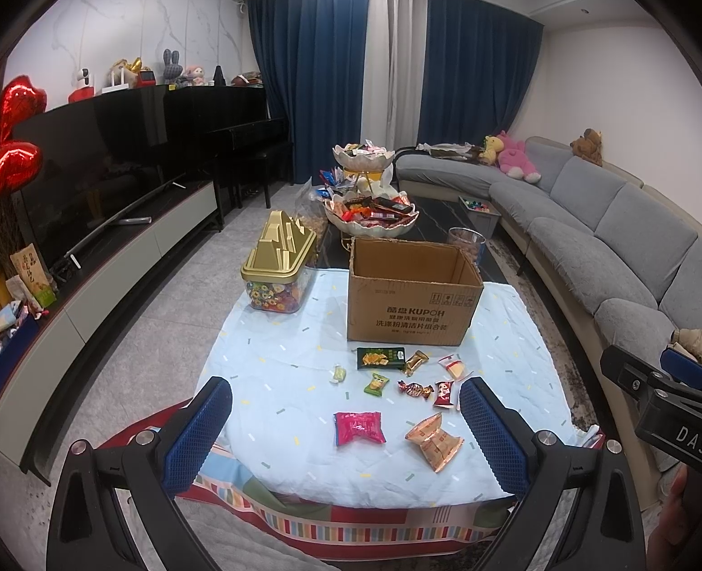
Prompt: Depth check: is point (x=123, y=417) in front of point (x=408, y=143) from the camera's point of view? (Y/N)
Response: Y

Prompt: How far is point (x=229, y=189) located from point (x=381, y=115)?
Response: I'd say 1.57 m.

Prompt: Report the depth value at point (x=381, y=115).
Response: It's about 2.33 m away.

Prompt: which one is more distant point (x=430, y=393) or point (x=317, y=160)
Response: That would be point (x=317, y=160).

